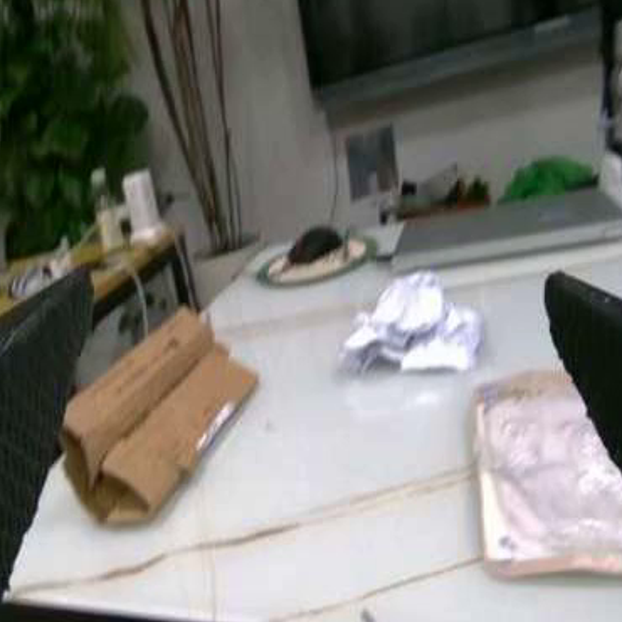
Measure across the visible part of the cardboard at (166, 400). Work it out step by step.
Physical size ≈ 20.8 cm
Endpoints: (77, 493), (219, 346)
Apparent size = √((219 − 77)² + (493 − 346)²) = 204 px
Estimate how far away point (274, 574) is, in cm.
36.6
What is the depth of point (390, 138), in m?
2.177
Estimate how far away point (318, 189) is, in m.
2.801
